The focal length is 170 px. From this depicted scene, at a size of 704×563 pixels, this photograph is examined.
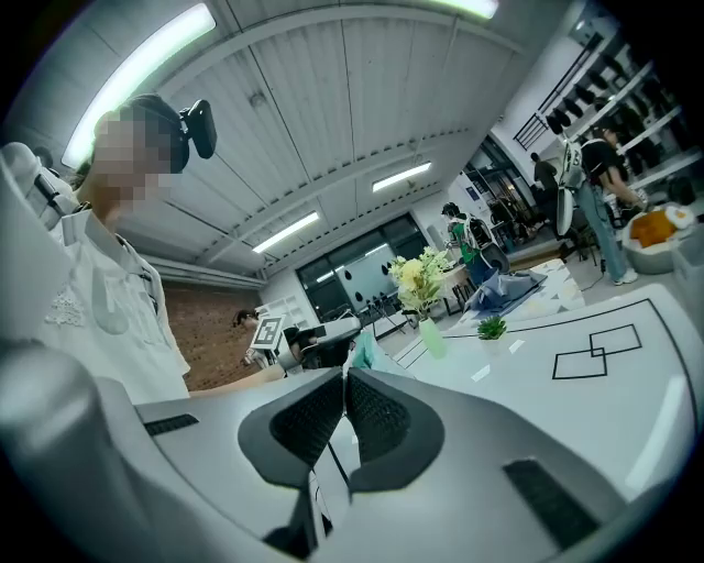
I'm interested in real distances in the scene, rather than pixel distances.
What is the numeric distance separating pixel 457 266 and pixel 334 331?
3.018 meters

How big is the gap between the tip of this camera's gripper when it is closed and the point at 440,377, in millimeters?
384

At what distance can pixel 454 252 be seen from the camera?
3.232 metres

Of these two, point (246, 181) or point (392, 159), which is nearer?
point (246, 181)

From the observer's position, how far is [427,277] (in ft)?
1.389

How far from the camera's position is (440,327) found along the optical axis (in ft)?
8.153

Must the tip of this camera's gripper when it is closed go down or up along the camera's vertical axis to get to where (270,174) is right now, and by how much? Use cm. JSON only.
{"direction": "up", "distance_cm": 140.2}

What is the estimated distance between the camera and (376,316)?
12.535 ft

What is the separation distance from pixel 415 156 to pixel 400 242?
2.045 meters

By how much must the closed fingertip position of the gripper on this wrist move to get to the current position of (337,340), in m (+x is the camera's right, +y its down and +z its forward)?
(-0.009, 0.031, 0.141)

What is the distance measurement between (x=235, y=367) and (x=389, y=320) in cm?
303.7

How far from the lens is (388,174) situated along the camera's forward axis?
273.5 centimetres

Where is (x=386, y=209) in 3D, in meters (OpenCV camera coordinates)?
(0.982, -1.910, 3.868)

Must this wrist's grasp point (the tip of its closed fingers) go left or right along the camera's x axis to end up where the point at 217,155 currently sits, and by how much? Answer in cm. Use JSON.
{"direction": "left", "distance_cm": 124.8}

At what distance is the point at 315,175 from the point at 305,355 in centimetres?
248.1

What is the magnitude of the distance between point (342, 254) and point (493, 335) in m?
3.955

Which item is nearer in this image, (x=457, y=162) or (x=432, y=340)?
(x=432, y=340)

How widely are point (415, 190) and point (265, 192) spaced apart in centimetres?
358.3

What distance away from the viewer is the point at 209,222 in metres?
1.787

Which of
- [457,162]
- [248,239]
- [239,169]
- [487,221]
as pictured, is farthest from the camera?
[487,221]

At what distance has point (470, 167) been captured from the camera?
399.1cm

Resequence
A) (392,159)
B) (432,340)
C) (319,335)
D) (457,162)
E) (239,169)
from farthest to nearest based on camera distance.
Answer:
(457,162) > (392,159) > (239,169) > (432,340) > (319,335)

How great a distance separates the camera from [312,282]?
4.057 m

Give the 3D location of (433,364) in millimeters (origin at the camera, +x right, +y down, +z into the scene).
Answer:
(250, 228, 422)

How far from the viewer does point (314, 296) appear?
403.0 cm

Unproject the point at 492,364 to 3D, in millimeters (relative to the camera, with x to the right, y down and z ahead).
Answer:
(320, 174, 277)
